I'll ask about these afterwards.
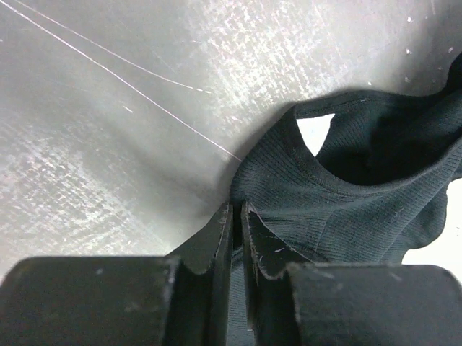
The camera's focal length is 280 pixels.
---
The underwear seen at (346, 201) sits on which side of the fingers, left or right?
I'd say right.
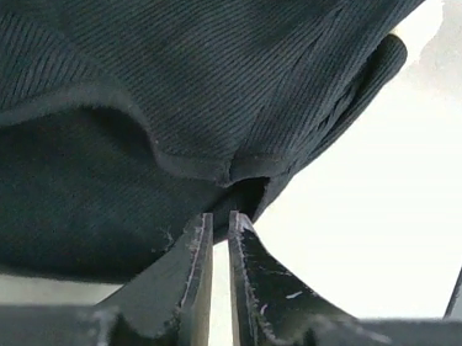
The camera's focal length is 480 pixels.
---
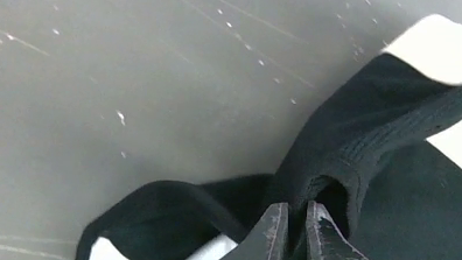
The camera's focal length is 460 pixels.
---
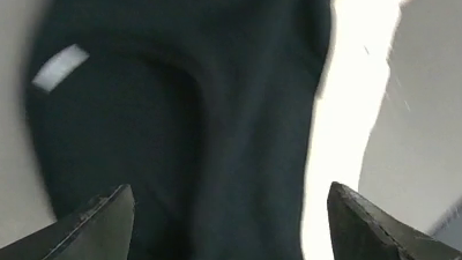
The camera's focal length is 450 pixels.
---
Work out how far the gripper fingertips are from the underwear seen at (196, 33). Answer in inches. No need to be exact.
Close to 5 inches.
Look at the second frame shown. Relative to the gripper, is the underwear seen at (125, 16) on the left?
yep
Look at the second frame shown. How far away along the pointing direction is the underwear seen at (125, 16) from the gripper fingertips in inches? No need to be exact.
2 inches from the fingertips.
